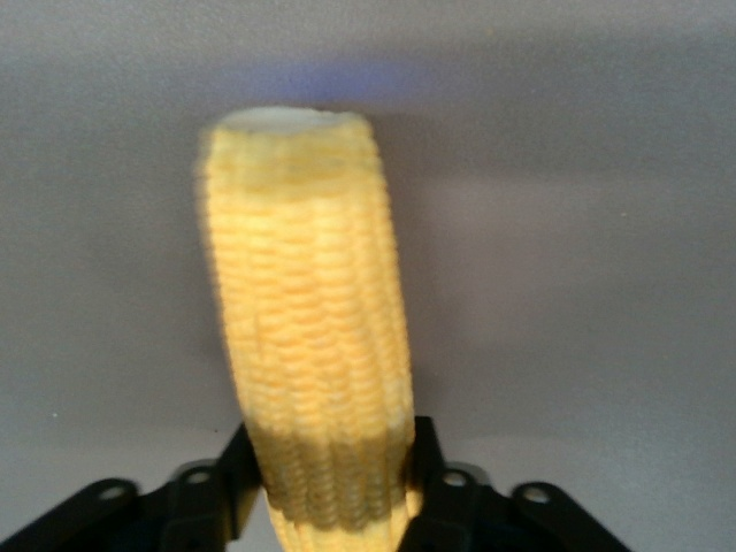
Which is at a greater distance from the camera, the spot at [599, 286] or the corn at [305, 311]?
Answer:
spot at [599, 286]
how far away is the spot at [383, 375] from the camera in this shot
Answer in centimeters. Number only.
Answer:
12
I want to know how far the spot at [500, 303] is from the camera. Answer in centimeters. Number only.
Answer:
14
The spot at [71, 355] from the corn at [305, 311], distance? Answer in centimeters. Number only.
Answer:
11
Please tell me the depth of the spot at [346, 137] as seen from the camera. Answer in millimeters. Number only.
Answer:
99
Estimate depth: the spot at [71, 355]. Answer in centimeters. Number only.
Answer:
16
